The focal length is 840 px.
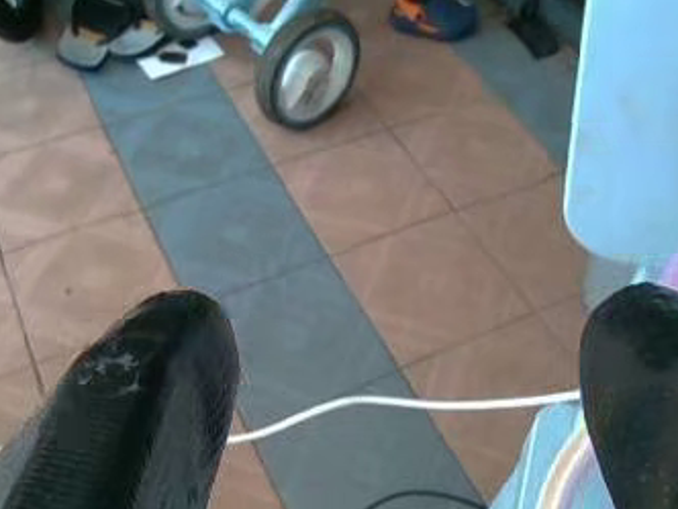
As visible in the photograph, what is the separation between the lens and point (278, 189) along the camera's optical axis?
1172mm

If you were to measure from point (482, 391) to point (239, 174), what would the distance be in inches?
18.36

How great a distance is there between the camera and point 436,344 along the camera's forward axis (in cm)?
101.3

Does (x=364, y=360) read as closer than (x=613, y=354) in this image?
No

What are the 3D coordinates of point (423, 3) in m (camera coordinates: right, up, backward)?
(0.141, 0.419, -1.402)

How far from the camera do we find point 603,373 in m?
0.10

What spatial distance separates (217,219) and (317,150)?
188 millimetres

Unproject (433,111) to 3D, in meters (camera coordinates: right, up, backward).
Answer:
(0.144, 0.217, -1.275)

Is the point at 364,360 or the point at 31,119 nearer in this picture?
the point at 364,360

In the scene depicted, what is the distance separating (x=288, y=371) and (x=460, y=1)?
751 mm

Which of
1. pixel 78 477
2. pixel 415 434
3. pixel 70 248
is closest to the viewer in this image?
pixel 78 477

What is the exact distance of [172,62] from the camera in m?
1.34

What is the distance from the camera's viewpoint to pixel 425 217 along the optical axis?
1139 mm

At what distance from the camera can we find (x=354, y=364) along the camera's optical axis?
3.268 ft

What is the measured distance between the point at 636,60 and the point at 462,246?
70.7 centimetres

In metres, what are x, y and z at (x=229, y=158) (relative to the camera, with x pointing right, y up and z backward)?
(-0.158, 0.137, -1.210)

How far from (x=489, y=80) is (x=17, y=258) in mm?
750

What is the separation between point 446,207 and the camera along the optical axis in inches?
45.30

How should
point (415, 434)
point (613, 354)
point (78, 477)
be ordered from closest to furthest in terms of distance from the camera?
point (78, 477) → point (613, 354) → point (415, 434)

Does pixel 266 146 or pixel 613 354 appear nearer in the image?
pixel 613 354

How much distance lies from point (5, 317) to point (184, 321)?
1036 millimetres

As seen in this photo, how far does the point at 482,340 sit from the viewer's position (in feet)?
3.34

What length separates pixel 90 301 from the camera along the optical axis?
1052 mm
